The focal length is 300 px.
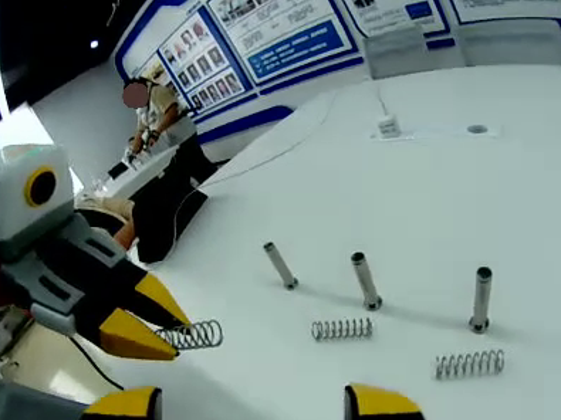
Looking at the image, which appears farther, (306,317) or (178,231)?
(178,231)

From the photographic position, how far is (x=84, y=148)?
373.6 cm

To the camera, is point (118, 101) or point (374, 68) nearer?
point (374, 68)

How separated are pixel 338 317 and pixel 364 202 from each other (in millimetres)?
187

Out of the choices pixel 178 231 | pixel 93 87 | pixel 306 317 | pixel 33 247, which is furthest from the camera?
pixel 93 87

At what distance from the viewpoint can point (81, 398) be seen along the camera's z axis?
1.357 meters

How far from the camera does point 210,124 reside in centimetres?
369.1

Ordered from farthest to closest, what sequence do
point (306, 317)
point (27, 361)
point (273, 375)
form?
point (27, 361) → point (306, 317) → point (273, 375)

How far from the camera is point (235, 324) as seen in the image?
12.05 inches

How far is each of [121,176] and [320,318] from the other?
2.972m

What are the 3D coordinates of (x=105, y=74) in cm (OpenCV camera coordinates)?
(-275.8, -234.0, 394.1)

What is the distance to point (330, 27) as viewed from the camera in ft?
6.720

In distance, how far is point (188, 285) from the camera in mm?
418

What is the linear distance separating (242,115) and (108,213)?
255.6cm

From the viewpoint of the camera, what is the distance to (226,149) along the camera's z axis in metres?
3.859

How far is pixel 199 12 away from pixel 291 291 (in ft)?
10.580

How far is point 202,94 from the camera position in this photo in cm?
339.7

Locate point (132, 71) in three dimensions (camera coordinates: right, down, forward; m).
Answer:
(-2.192, -2.224, 3.868)

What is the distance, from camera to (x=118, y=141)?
411.8 cm

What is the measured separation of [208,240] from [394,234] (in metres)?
0.323

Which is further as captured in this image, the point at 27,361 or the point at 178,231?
the point at 27,361

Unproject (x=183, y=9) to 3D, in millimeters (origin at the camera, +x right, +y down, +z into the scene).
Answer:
(-968, -2239, 2604)

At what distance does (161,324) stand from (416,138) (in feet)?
1.637
